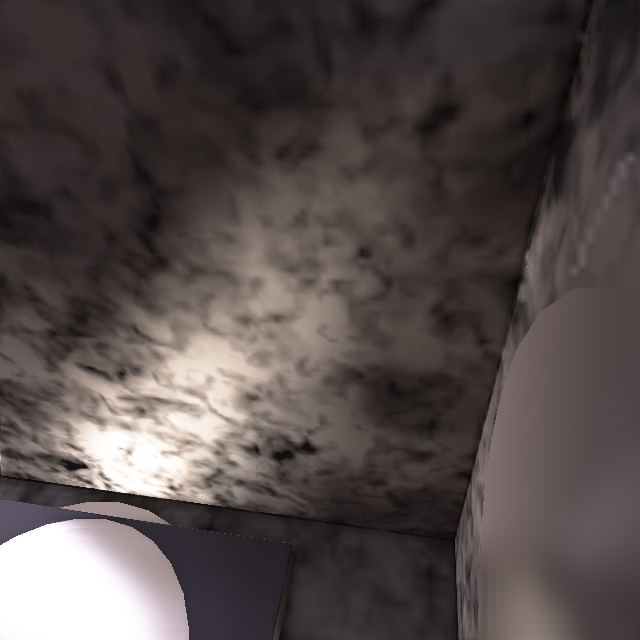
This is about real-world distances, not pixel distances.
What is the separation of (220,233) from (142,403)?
0.223 m

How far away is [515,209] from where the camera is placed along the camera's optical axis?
0.231 metres

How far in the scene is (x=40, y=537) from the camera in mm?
502

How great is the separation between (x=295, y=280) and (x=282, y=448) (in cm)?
20.6

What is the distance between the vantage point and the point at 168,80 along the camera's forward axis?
0.718ft

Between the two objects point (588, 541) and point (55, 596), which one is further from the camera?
point (55, 596)

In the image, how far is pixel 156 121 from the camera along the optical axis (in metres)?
0.234

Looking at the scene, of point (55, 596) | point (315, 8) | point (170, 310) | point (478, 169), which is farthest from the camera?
point (55, 596)

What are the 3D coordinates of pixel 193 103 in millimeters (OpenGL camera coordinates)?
(-63, 108, -224)

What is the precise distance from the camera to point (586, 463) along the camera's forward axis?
0.154 m

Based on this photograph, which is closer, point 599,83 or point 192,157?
point 599,83

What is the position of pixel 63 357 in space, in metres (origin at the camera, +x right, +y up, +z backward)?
(-0.224, -0.033, -0.394)

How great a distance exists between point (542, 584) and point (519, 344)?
4.65 inches

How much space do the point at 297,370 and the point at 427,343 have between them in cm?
10.3

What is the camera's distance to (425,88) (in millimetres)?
201

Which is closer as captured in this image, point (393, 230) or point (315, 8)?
point (315, 8)

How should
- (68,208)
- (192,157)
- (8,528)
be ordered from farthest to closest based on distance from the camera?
(8,528), (68,208), (192,157)

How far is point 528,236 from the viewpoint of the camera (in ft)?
0.787

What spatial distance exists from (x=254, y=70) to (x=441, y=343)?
19.6 cm

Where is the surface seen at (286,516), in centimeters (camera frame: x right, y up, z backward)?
(-3.9, -23.1, -53.1)

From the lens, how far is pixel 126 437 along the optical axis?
0.472 metres

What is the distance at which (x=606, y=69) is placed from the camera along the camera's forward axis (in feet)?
0.507

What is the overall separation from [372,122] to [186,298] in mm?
176
